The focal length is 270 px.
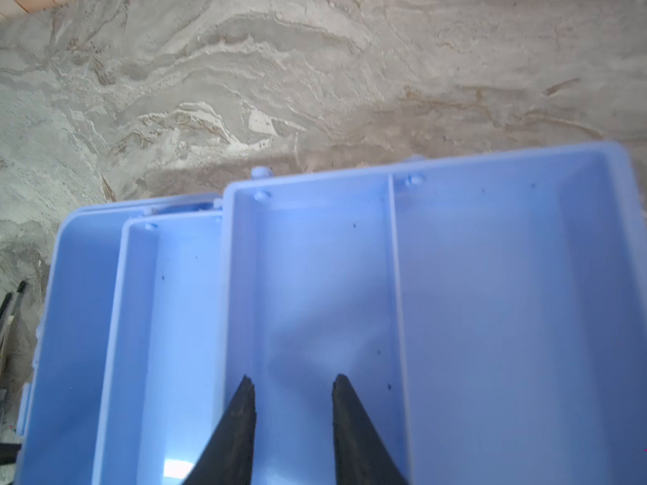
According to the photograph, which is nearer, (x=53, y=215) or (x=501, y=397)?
(x=501, y=397)

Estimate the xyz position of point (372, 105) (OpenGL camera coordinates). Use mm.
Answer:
(41, 112, -242)

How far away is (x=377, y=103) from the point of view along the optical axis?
9.52 inches

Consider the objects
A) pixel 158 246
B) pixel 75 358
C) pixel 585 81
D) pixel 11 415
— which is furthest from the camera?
pixel 11 415

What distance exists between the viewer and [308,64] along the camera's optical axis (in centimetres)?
25.9

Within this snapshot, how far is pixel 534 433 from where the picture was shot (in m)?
0.11

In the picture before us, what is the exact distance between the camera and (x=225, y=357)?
91 mm

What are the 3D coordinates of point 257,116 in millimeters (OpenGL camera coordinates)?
(-66, 116, -258)

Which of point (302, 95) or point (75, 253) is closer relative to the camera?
point (75, 253)

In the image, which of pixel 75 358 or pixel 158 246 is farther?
pixel 75 358

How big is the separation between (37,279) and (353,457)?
38.9 centimetres

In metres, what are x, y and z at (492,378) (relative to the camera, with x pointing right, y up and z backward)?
(0.065, -0.050, -0.116)

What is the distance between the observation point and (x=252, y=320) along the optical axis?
0.11 metres

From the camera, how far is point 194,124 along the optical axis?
0.27m

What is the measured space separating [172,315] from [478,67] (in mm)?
285

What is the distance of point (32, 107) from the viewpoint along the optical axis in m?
0.32

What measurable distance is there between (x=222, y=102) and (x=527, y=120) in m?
0.26

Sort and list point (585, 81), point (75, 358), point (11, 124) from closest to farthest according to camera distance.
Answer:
point (75, 358) → point (585, 81) → point (11, 124)

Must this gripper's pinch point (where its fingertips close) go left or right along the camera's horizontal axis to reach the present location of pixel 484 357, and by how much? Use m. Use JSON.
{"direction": "right", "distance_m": 0.076}

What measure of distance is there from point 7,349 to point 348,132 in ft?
1.40

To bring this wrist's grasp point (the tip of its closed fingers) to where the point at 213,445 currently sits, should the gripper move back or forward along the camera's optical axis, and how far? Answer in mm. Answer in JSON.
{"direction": "back", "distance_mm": 31}

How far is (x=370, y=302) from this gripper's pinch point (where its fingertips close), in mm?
47

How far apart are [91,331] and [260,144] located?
0.696 ft

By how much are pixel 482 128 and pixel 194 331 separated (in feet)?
0.81

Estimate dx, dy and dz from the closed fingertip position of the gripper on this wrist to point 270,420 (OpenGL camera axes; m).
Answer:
(-0.008, -0.019, -0.016)

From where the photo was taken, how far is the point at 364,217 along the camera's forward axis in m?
0.12

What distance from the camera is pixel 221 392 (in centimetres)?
8.9
